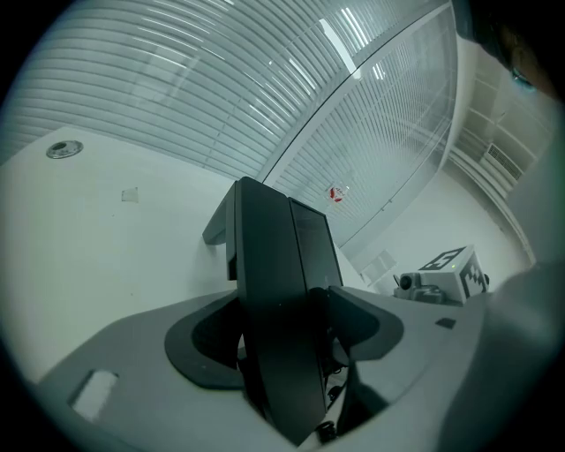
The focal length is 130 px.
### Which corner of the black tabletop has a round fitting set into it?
The tabletop is white, not black, and the round fitting is near its far left corner.

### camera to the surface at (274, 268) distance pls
about 97 millimeters

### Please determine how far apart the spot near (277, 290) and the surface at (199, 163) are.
about 345 millimeters

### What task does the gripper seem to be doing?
Gripping a dark, flat-sided object

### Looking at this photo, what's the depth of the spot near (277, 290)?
about 94 millimeters

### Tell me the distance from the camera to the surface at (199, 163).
about 282 millimeters

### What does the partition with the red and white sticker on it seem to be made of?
It seems to be made of glass.

